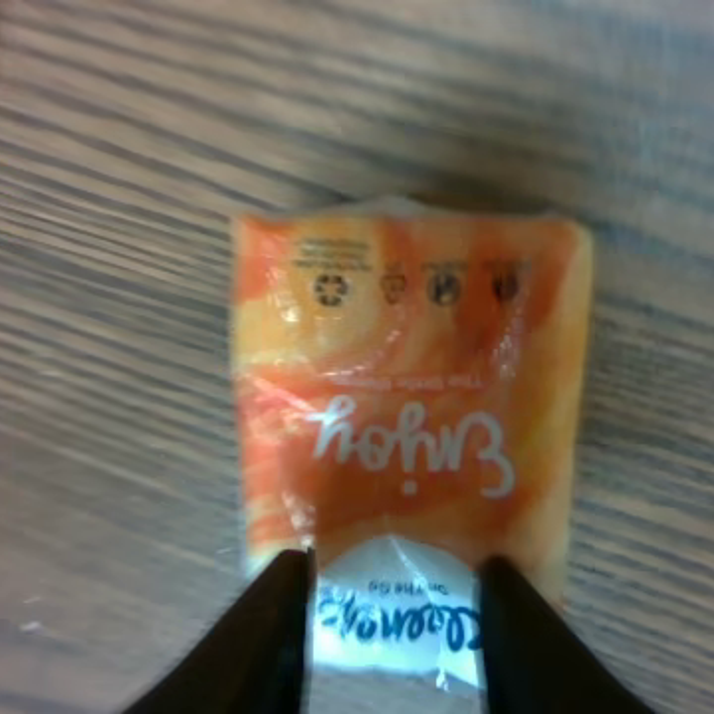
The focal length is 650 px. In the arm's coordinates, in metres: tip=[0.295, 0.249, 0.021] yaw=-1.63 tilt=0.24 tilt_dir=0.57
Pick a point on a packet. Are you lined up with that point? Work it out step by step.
Packet: pixel (411, 306)
Where the gripper would land: (397, 590)
Error right in the picture: about 0.001 m
Error up in the picture: about 0.042 m
Picture right, in the arm's axes = (cos(yaw), sin(yaw)) = (cos(-1.63), sin(-1.63)) = (-0.059, -0.998)
Picture up, in the arm's axes = (-sin(yaw), cos(yaw)) = (0.998, -0.059)
Move = error right * picture right + error up * picture up = 0.001 * (-0.059, -0.998) + 0.042 * (0.998, -0.059) = (0.042, -0.003) m
New position = tip + move = (0.295, 0.249) + (0.042, -0.003) = (0.337, 0.246) m
Length of the move = sqrt(0.042^2 + (-0.003)^2) = 0.042 m
Lined up (within 0.02 m)? 0.042 >= 0.02, so no
